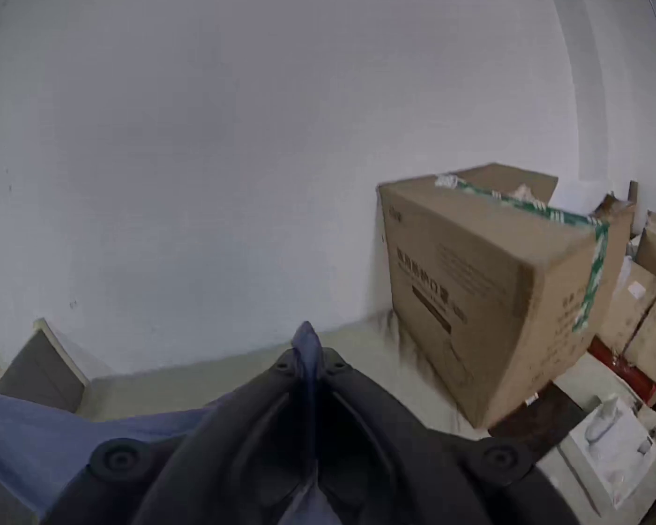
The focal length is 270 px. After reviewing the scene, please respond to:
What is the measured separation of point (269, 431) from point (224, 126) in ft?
2.512

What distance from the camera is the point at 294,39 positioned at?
1.859 ft

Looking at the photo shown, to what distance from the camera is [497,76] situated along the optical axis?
707 millimetres

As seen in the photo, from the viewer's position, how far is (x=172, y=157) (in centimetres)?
63.9

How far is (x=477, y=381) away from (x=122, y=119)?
3.876 ft

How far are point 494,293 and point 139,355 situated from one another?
4.015 feet

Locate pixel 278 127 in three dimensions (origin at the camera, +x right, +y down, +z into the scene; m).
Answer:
(-0.136, -0.380, 0.680)

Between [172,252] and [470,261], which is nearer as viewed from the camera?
[470,261]

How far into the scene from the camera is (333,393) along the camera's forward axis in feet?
0.264

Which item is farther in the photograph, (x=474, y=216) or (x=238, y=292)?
(x=238, y=292)

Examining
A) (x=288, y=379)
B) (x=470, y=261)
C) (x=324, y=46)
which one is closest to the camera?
(x=288, y=379)

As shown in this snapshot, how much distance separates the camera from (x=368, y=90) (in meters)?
0.678

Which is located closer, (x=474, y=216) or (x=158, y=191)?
(x=474, y=216)

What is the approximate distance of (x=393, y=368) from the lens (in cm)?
80.1

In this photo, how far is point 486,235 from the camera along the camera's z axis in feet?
1.423

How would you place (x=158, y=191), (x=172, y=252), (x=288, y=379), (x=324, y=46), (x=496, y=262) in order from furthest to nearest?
(x=172, y=252)
(x=158, y=191)
(x=324, y=46)
(x=496, y=262)
(x=288, y=379)

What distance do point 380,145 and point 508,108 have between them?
0.589 m

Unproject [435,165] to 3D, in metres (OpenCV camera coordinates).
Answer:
(0.369, -0.321, 0.822)

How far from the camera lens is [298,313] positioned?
3.166ft

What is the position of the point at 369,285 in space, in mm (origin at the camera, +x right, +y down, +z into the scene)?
(153, 85, 986)

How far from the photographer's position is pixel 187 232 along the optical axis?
29.34 inches

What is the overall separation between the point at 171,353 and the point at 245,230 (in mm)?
616

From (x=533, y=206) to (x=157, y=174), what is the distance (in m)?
1.000
